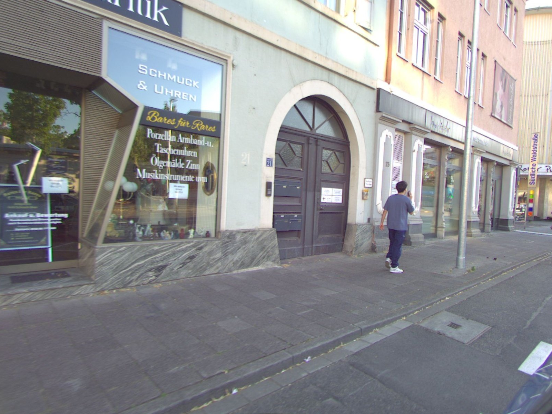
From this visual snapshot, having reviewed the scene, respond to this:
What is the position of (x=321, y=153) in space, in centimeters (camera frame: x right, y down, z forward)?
(119, -135, 897)

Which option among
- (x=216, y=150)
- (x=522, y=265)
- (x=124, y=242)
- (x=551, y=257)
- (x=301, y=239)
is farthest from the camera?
(x=551, y=257)

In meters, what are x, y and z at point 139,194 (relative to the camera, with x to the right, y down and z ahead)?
(-2.63, -0.24, 6.57)

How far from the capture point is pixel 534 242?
11.9 meters

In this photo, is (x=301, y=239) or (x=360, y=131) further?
(x=360, y=131)

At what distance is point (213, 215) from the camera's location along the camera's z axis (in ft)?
18.5

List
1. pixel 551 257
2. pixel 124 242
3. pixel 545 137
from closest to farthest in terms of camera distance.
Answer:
pixel 124 242 < pixel 551 257 < pixel 545 137

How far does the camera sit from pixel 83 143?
4.69 metres

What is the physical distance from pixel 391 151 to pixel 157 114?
19.4 ft

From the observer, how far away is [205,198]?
5814 mm

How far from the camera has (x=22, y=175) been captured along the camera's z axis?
429 cm

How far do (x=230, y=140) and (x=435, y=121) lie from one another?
713 cm

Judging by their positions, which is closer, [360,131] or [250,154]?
[250,154]

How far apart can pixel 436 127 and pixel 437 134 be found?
41 cm

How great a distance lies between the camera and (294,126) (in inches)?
266

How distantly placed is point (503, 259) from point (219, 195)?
21.9 feet

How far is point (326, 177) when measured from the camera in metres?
7.52

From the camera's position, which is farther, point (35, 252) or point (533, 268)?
point (533, 268)

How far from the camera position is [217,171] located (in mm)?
5509

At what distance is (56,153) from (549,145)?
116ft

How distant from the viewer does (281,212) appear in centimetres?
670

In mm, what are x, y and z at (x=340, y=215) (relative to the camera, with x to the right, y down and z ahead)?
(1494, 184, 7960)

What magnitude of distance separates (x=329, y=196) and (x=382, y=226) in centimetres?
141
